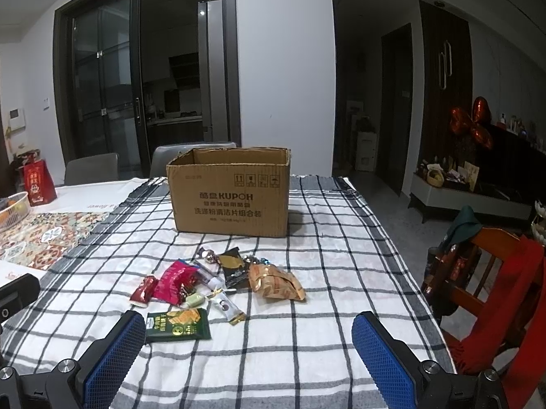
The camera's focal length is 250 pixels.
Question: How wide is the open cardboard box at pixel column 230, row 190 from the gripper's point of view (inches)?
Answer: Around 9.2 in

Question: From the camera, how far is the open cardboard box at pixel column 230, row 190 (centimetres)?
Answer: Around 46.2 cm

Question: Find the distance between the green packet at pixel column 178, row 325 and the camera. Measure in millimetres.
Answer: Around 306 mm

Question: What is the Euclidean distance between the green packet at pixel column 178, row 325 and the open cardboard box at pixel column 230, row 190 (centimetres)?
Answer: Around 26.0 cm

